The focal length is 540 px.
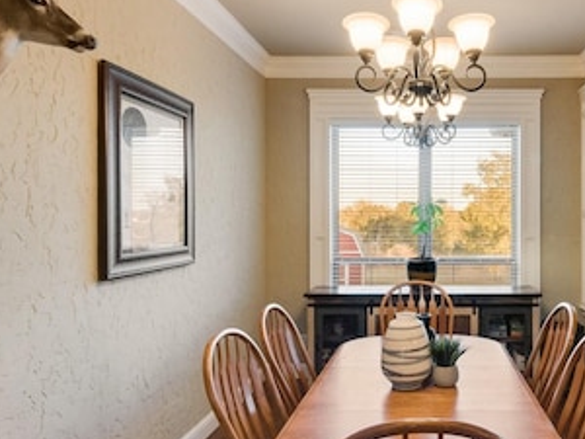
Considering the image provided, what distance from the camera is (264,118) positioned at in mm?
4721

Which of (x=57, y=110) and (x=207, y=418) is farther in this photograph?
(x=207, y=418)

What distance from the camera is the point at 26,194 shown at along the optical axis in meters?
2.12

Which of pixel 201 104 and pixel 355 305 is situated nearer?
pixel 201 104

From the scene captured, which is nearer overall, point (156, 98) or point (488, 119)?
point (156, 98)

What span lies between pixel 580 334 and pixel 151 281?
130 inches

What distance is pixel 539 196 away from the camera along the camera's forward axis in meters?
4.19

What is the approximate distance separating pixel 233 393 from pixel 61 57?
1.43m

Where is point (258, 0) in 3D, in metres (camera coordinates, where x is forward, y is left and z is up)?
(3.45, 0.18, 1.36)

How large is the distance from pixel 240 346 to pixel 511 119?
10.4 feet

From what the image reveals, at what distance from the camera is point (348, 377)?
229 centimetres

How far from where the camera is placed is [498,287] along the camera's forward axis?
4210mm

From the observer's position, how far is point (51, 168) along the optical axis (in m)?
2.24

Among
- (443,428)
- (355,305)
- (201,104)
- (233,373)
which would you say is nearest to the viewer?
(443,428)

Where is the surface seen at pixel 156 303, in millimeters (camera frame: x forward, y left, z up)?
(2985, 658, -431)

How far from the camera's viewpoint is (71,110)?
7.68 ft

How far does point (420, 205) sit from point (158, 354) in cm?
242

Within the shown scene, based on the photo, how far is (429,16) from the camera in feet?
5.81

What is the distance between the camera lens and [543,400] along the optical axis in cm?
223

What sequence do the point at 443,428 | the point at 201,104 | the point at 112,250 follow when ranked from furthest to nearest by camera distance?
the point at 201,104 > the point at 112,250 > the point at 443,428

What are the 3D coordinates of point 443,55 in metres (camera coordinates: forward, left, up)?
(2.08, -0.61, 0.66)

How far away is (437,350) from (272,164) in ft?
9.58

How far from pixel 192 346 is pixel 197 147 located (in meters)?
1.19
